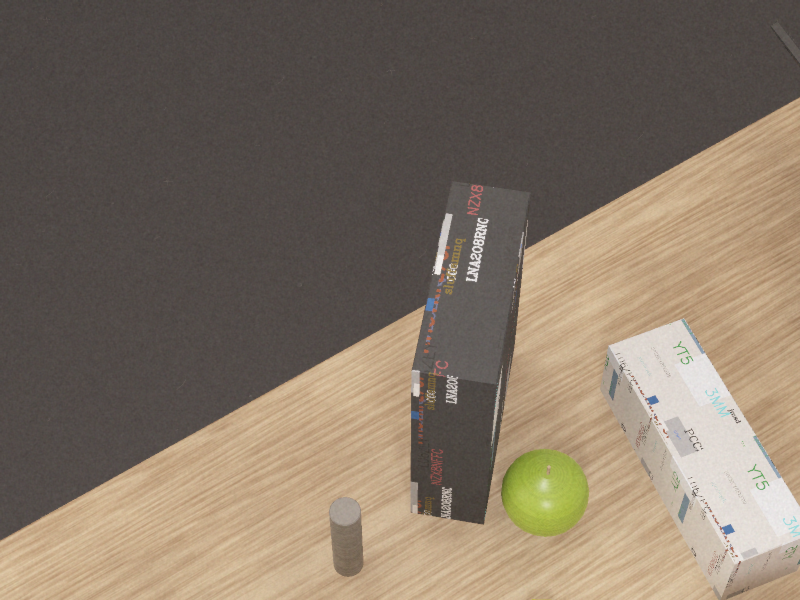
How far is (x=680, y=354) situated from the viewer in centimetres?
124.7

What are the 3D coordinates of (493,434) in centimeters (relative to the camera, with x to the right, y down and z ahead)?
(6.7, 9.6, 114.4)

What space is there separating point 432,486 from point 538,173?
1182 mm

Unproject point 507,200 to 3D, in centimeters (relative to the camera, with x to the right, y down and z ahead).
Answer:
(7.8, -7.2, 115.3)

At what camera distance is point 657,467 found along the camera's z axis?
4.059 feet

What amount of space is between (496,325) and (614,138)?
1320 mm

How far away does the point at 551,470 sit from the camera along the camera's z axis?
1.20 m

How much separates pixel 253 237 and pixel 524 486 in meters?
1.13

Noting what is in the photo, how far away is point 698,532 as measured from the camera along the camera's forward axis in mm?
1197

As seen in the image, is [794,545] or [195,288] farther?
[195,288]

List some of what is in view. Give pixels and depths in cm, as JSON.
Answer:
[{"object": "box", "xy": [703, 459], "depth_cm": 119.5}]

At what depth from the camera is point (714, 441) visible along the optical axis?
1.20m

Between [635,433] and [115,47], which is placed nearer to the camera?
[635,433]

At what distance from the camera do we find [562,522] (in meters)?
1.20

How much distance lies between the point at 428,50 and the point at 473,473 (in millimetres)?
1386

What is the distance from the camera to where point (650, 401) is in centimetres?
122.4

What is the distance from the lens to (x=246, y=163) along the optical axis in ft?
7.67

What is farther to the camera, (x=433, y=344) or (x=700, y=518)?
(x=700, y=518)
